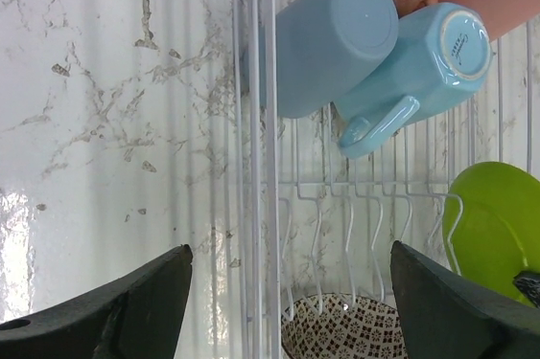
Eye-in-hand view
Q1. To the gripper's fingertips, which is closer: the light-blue mug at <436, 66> or the lime-green plate at <515, 229>?
A1. light-blue mug

Q2. Left or right: which way does the brown-white bowl at <344, 354> travel to reach the lime-green plate at <515, 229> in this shot?
A2. right

Q3. Tell me whether the brown-white bowl at <344, 354> needs to go down or up in the image to reach the light-blue mug.
A3. up

